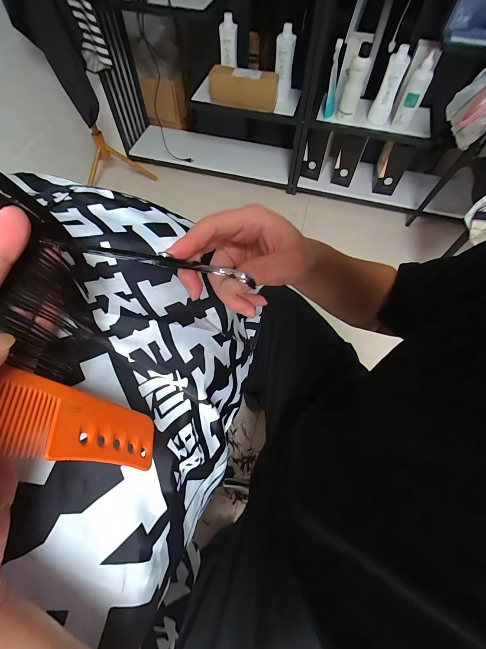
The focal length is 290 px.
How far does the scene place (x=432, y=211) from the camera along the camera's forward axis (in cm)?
134.4

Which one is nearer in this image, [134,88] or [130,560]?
[130,560]

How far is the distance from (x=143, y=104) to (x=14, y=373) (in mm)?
1848

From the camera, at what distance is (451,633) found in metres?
0.139

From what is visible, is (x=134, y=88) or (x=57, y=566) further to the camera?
(x=134, y=88)

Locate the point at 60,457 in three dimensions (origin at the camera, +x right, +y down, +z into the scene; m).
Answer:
(-0.081, 0.059, 0.129)

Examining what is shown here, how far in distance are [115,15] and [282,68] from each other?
2.251ft

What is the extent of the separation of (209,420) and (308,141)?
139.0 centimetres

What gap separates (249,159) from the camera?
1.466m

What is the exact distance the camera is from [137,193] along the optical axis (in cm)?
153.2

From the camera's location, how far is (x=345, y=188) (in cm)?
142.1

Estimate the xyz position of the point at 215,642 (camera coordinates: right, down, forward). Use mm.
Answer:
(-37, 419, 381)

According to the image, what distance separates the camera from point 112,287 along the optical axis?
0.210 meters

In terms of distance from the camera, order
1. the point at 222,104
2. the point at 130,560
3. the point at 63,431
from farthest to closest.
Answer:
the point at 222,104 → the point at 130,560 → the point at 63,431

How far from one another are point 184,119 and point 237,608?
6.244 feet

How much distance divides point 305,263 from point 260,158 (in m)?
1.482

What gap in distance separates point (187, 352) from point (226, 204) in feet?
5.127

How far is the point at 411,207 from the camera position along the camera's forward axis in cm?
138.2

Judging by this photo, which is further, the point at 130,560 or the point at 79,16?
the point at 79,16

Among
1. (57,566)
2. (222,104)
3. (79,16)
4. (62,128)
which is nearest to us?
(57,566)

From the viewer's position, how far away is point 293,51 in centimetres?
111.5

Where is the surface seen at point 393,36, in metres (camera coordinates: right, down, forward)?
(0.631, -1.207, 1.211)

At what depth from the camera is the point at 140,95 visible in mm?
1444
